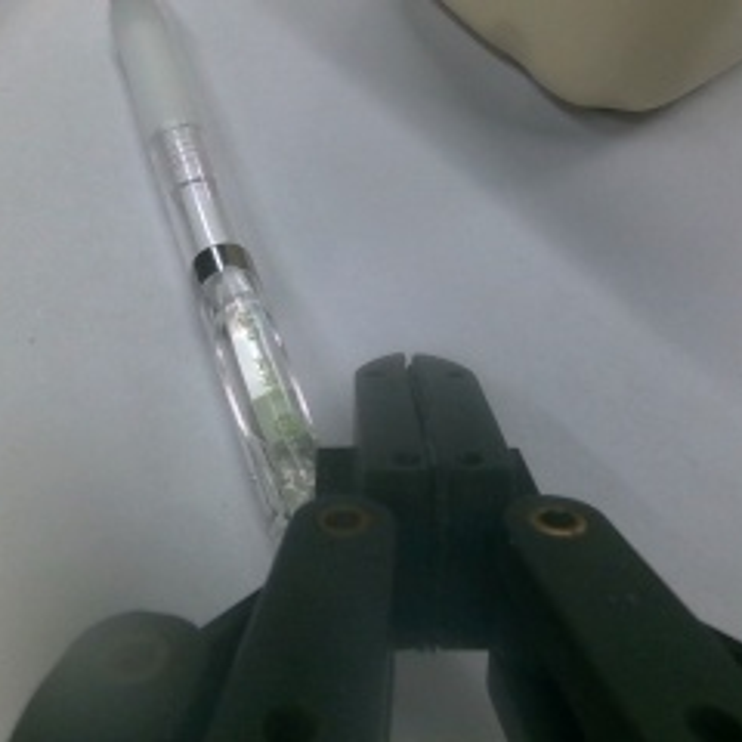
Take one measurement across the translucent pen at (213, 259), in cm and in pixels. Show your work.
Real span ≈ 1.0 cm
Edges: (194, 266), (247, 249)
Apparent span = √((247 − 194)² + (266 − 249)²) = 56 px
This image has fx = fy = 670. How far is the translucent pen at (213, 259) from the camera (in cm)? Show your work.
Distance = focal length × real span ÷ apparent span = 670 × 1.0 ÷ 56 = 12.0 cm
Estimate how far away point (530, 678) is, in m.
0.065
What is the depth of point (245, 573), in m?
0.105
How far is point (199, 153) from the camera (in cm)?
13.7
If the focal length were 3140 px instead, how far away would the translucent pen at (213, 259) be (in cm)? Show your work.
Distance = focal length × real span ÷ apparent span = 3140 × 1.0 ÷ 56 = 56.1 cm
